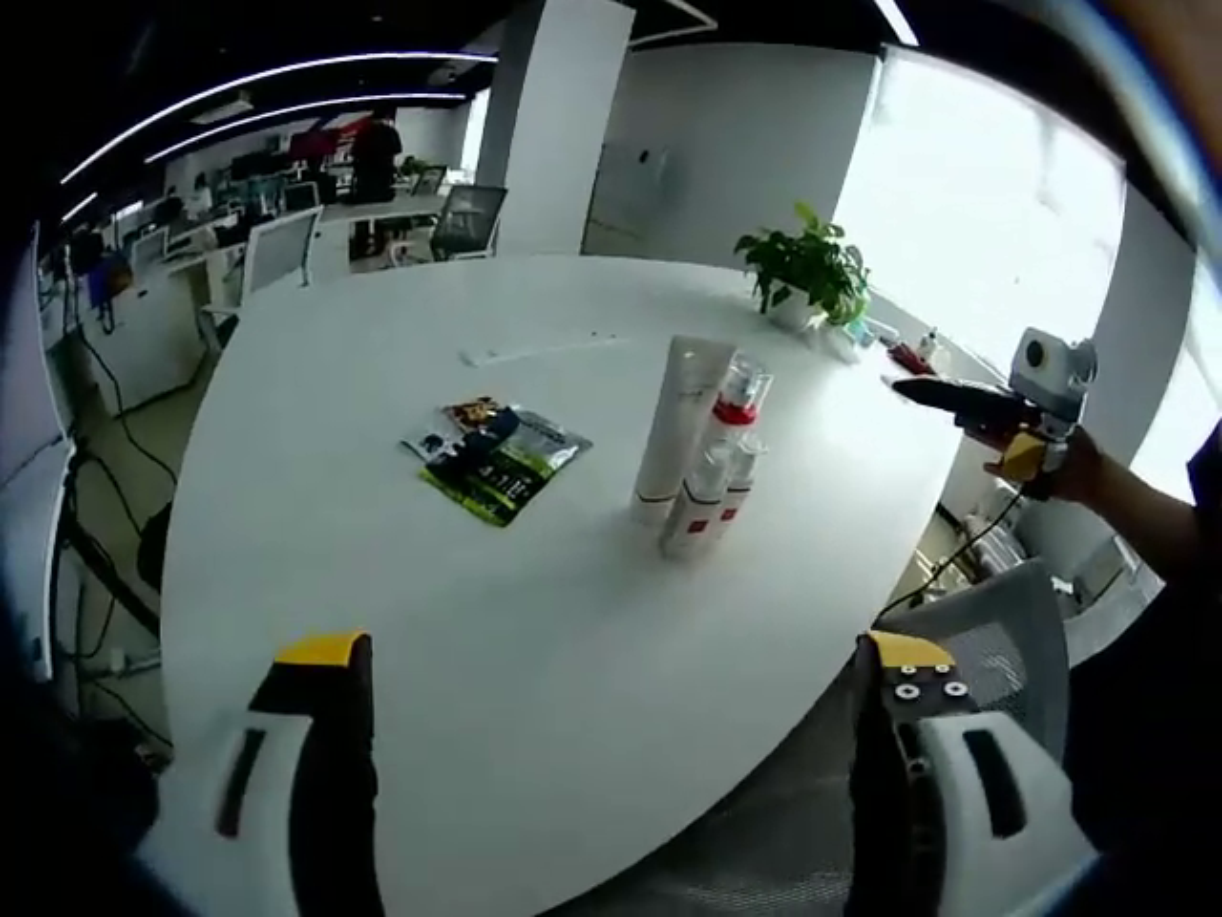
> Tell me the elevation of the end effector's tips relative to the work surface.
I'd estimate 17.0 cm.
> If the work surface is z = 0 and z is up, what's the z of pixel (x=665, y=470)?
It's 7.1 cm up.
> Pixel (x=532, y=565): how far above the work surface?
It's 0.0 cm up.
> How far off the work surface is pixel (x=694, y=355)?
Its height is 17.5 cm.
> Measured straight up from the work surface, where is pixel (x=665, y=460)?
Its height is 8.0 cm.
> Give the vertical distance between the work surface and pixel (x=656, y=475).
It's 6.3 cm up.
